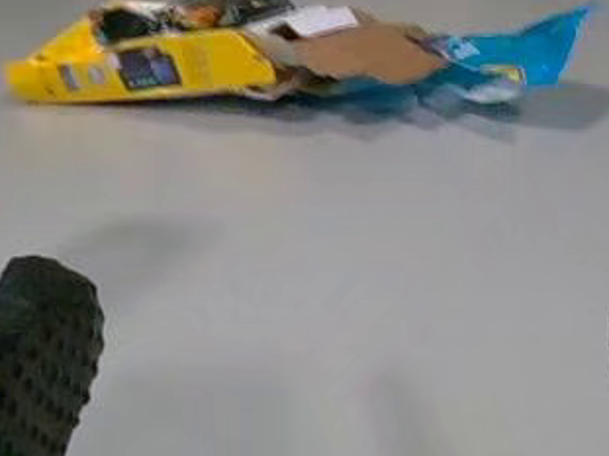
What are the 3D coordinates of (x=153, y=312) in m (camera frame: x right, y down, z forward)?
(-0.056, 0.032, 0.292)

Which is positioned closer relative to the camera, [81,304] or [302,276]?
[81,304]

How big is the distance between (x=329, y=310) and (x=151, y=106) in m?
0.251

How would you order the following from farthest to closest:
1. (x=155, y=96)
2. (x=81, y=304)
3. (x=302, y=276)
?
(x=155, y=96), (x=302, y=276), (x=81, y=304)

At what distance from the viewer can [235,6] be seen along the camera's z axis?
494 mm

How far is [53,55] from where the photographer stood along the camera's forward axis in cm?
52.9

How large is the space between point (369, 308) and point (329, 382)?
4.1cm

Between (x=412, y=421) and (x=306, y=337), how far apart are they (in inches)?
2.13

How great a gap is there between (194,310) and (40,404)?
20.9 cm

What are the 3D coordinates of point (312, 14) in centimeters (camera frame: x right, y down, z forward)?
(0.4, -12.3, 45.3)

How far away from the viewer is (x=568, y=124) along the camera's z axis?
402 millimetres

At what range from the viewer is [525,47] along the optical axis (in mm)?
401

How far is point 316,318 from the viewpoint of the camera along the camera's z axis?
0.919 ft

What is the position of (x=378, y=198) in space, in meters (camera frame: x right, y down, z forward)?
(0.033, -0.013, 0.353)

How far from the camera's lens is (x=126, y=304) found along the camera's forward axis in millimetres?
299

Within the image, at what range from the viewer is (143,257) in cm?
32.8

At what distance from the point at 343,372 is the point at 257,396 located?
1.13 inches

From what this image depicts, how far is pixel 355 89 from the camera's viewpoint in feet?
1.405

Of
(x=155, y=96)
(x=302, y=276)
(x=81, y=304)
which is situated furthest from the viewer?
(x=155, y=96)

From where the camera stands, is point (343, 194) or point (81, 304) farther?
point (343, 194)

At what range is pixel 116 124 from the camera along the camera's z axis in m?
0.466
